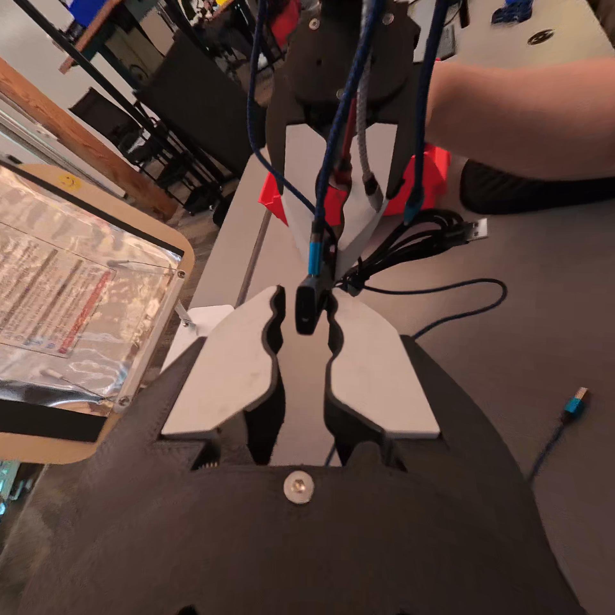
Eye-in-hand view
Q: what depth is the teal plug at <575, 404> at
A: 22.4 cm
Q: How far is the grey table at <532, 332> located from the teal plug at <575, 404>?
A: 7.3 cm
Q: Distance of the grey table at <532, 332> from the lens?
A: 26.9 cm
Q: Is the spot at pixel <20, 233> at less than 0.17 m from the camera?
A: no
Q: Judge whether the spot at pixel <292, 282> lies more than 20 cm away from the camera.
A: yes
